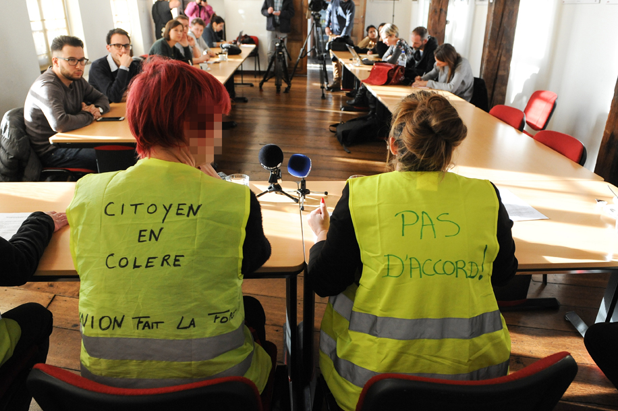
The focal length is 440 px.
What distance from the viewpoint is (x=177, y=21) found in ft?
16.0

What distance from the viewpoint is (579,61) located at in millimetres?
3981

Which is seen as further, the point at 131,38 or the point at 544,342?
the point at 131,38

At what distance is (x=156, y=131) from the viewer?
3.49 feet

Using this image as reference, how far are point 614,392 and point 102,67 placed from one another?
412 centimetres

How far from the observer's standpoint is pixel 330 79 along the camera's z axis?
30.0 ft

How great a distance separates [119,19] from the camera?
7.39 meters

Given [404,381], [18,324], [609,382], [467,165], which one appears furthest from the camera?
[467,165]

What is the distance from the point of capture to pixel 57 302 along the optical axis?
93.0 inches

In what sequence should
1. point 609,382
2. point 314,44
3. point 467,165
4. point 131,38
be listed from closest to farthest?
point 609,382 < point 467,165 < point 131,38 < point 314,44

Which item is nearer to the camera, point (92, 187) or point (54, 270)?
point (92, 187)

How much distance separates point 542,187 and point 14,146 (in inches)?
117

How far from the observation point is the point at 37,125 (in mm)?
2807

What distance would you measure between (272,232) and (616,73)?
3355 mm

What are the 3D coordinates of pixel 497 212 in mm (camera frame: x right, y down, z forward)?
(479, 19, 1112)

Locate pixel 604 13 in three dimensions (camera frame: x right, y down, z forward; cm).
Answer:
(248, -161, 363)

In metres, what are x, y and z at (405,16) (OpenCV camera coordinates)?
(2.11, -4.12, 9.49)

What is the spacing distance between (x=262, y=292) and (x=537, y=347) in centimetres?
140

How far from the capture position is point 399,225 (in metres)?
1.08

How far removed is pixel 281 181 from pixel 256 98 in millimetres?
5491

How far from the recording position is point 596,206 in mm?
1892

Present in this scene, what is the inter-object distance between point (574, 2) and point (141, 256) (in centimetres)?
467

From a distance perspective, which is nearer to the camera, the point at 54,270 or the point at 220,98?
the point at 220,98
